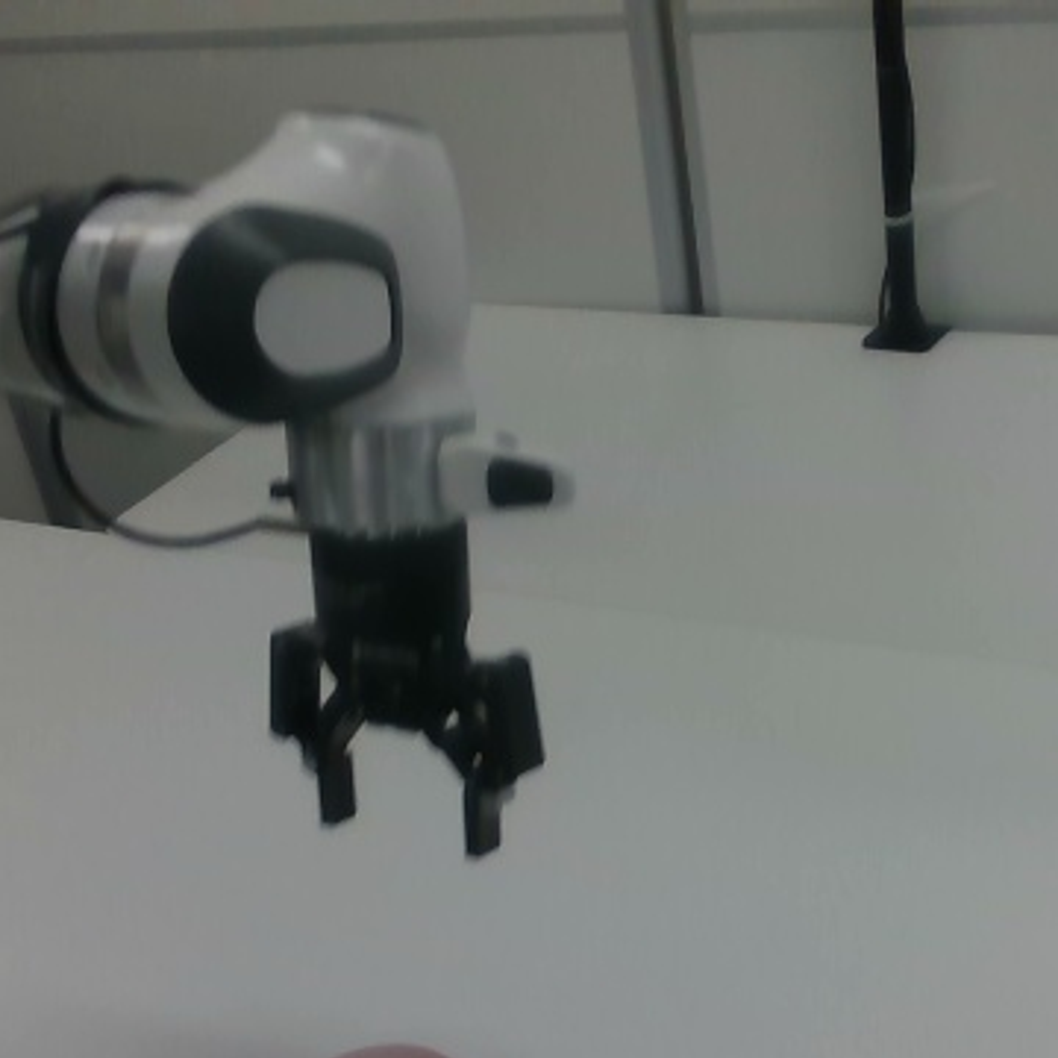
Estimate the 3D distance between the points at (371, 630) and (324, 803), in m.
0.123
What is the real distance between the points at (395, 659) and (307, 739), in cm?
7.8
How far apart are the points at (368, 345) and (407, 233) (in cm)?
6.0
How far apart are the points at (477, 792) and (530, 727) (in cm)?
4.2
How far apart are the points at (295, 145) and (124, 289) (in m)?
0.098
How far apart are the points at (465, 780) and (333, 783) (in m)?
0.093
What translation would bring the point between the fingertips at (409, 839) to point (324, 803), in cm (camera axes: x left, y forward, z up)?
4.5, 1.0, 1.7
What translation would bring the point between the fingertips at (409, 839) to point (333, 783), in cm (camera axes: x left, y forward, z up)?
4.0, 1.1, 2.8
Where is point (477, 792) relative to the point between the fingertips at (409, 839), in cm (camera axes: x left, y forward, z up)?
-3.8, -4.2, 2.6
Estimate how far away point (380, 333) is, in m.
0.748
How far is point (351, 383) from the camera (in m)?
0.755
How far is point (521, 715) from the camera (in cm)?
83.9
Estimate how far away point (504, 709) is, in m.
0.828
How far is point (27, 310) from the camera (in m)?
0.748
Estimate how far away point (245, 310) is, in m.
0.698
